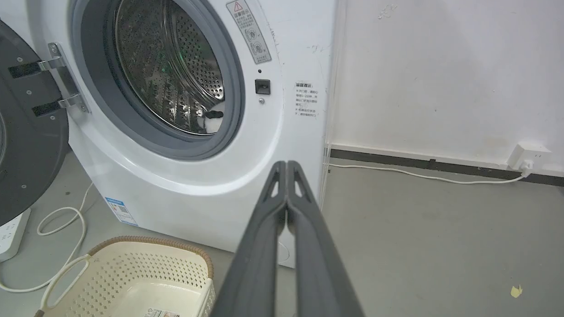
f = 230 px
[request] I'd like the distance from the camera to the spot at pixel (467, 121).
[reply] 74.1 cm.
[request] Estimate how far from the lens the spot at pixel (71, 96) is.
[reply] 43.9 cm.
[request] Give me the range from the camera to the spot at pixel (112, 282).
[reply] 52.1 cm.
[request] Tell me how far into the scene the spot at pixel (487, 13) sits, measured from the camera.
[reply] 57.3 cm.
